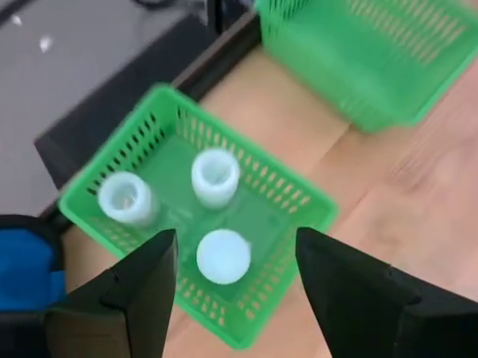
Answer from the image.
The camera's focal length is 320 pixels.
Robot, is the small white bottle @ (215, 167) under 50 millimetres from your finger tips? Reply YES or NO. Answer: NO
